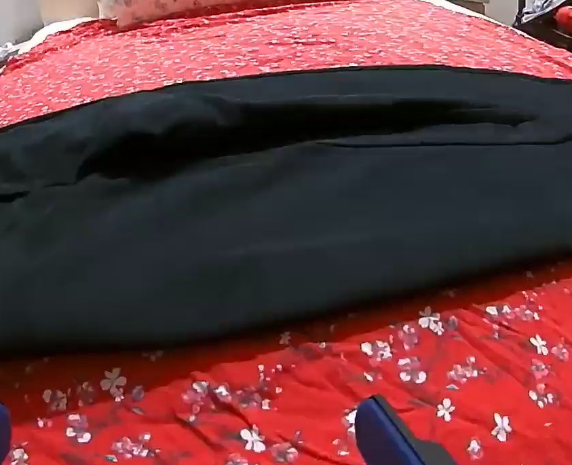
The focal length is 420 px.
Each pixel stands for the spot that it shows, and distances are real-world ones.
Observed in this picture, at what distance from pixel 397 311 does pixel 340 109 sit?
0.665 ft

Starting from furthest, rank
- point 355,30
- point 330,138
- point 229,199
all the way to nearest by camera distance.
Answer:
point 355,30 → point 330,138 → point 229,199

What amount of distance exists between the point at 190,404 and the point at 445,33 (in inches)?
32.20

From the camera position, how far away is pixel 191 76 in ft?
1.734

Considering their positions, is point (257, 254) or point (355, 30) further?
point (355, 30)

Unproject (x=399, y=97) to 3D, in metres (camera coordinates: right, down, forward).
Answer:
(0.100, -0.114, 0.333)

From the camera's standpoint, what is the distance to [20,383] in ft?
0.448

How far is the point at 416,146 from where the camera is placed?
1.012ft

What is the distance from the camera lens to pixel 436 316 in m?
0.163

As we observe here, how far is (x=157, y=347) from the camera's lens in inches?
5.63

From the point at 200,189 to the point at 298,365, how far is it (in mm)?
150

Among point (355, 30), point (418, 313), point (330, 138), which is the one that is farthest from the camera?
point (355, 30)

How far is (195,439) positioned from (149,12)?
1129mm

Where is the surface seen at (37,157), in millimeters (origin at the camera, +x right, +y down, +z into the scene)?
(-204, -70, 303)

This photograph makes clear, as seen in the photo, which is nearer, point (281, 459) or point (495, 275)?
point (281, 459)

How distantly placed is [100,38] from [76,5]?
0.672 m

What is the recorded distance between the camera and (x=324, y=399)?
0.137m

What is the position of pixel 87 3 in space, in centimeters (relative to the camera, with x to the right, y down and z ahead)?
(-73.0, -97.1, 138.1)

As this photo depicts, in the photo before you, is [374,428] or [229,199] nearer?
[374,428]

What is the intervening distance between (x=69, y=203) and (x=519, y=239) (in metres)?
0.269

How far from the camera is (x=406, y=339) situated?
0.508 feet

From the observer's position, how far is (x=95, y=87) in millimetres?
551

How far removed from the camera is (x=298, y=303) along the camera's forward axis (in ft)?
0.509
